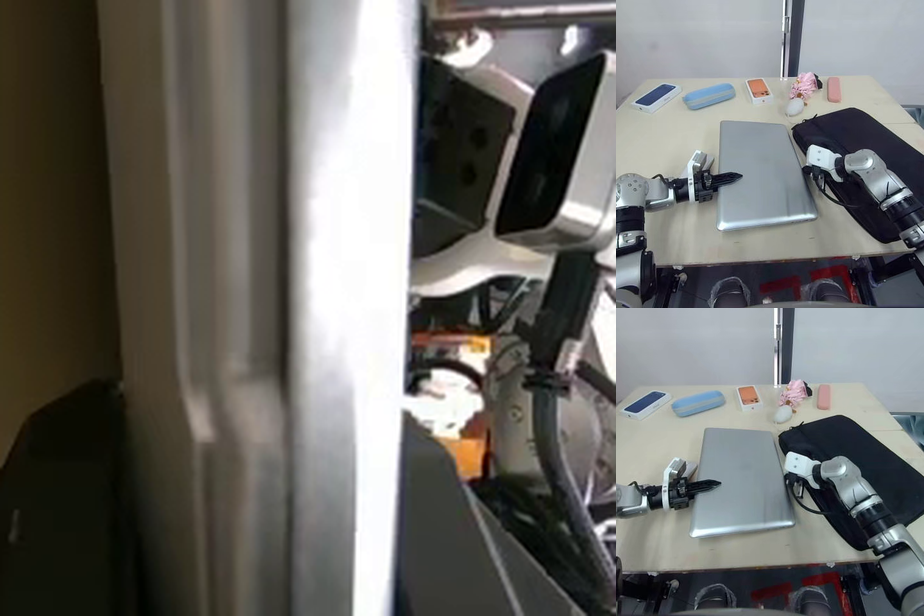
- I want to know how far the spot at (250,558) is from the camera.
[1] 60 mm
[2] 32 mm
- 1
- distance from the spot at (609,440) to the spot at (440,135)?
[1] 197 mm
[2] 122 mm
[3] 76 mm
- 2
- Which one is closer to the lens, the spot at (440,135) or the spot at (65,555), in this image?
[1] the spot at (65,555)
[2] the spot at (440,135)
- 1
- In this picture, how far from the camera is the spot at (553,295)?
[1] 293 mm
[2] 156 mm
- 1
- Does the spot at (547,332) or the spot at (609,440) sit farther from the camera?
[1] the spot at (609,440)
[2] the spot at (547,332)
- 1
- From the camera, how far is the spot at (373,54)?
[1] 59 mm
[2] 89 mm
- 1
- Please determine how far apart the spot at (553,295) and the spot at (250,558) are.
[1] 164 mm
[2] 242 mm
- 2
